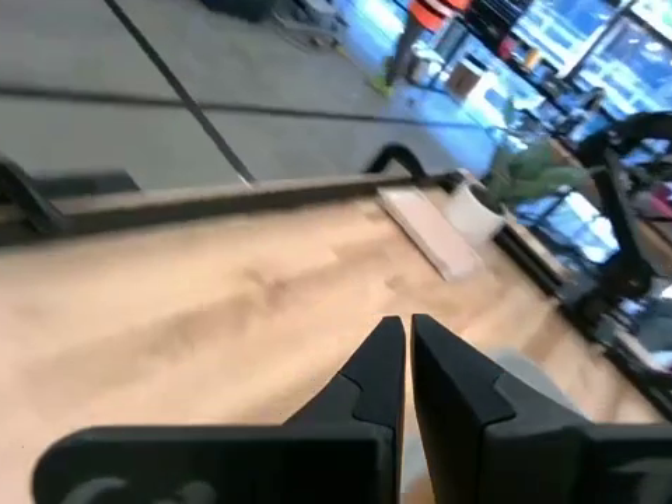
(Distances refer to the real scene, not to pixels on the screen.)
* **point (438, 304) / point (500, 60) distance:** 462 cm.
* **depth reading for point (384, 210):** 69 cm.
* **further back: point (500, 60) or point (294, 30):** Point (500, 60).
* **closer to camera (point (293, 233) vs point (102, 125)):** Point (293, 233).
